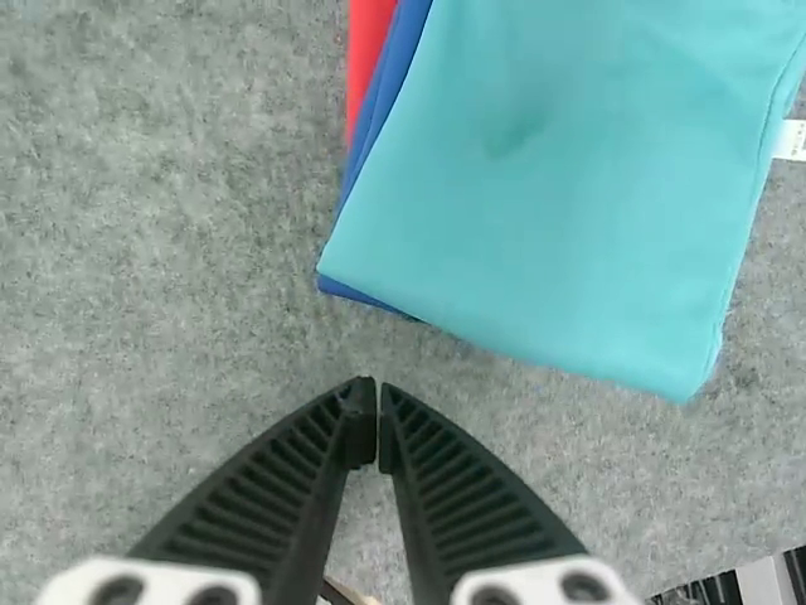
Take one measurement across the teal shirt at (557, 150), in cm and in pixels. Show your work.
Actual size ≈ 16.0 cm
Opposite edges: (349, 94), (756, 205)
Size in the image = √((756 - 349)² + (205 - 94)²) = 422 px
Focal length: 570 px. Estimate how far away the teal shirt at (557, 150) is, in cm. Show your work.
Depth = focal length × actual size / size in the image = 570 × 16.0 / 422 = 21.6 cm
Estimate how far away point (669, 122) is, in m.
0.20
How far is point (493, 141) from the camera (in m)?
0.20
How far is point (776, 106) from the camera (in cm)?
18.9
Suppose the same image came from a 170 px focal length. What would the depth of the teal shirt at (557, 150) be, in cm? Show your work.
Depth = focal length × actual size / size in the image = 170 × 16.0 / 422 = 6.4 cm
